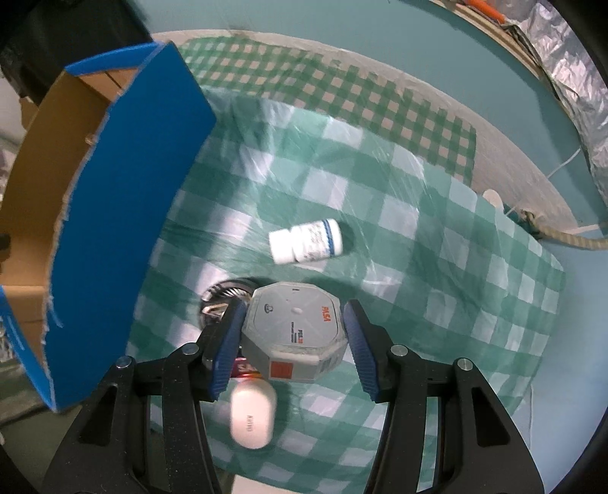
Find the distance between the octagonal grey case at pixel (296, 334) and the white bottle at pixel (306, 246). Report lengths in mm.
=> 71
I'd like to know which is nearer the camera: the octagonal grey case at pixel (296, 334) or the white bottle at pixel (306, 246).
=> octagonal grey case
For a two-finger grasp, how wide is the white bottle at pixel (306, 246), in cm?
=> 2.7
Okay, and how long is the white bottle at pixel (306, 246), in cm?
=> 5.1
